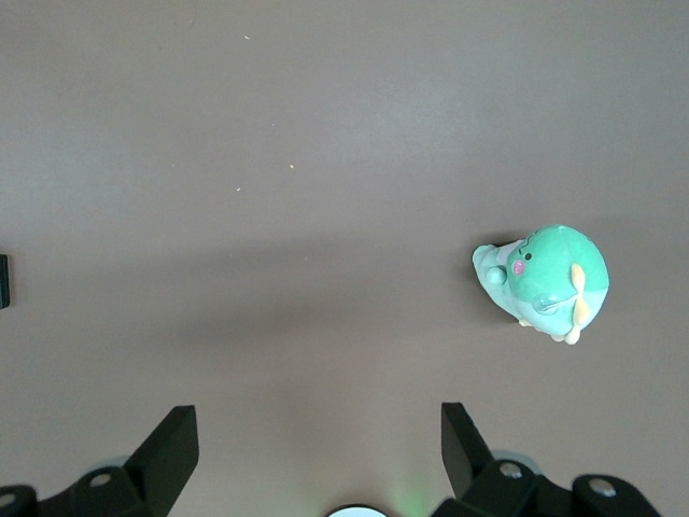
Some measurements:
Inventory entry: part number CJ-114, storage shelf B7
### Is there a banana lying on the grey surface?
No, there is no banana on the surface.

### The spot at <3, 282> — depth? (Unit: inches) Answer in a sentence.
The camera is 24.2 in from the spot at <3, 282>.

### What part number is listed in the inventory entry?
The part number listed is CJ-114.

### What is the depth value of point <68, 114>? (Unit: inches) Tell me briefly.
22.7 in, roughly.

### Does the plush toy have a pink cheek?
Yes, there is a pink spot on the plush toy's cheek.

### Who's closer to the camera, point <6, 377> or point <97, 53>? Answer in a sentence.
That would be point <97, 53>.

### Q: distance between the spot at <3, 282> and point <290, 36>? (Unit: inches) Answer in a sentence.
It's about 21.7 in.

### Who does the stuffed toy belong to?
I can't tell from the photo who owns the stuffed toy.

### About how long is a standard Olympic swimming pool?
50 metres

